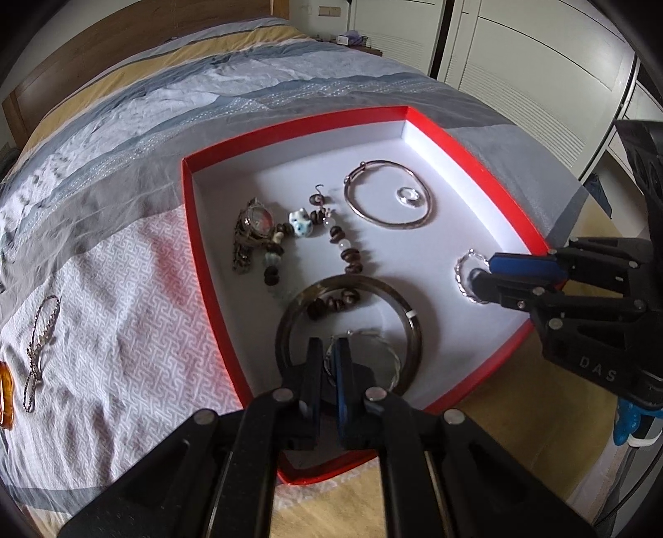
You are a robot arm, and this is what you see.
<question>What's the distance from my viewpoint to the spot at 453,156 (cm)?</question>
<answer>The camera is 17.7 cm from the spot at 453,156.</answer>
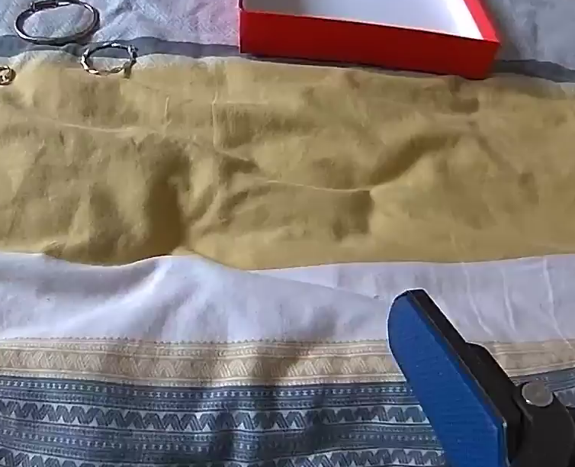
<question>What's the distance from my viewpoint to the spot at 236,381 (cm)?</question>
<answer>The camera is 19.5 cm from the spot at 236,381.</answer>
